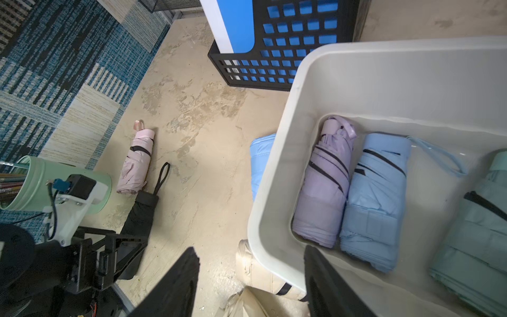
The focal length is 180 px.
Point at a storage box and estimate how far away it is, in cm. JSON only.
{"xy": [426, 89], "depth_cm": 18.8}
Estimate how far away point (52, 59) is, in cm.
47.3
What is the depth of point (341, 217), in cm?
23.3
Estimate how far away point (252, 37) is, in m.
0.314
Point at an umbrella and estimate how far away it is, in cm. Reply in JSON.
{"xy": [323, 195], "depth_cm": 22.7}
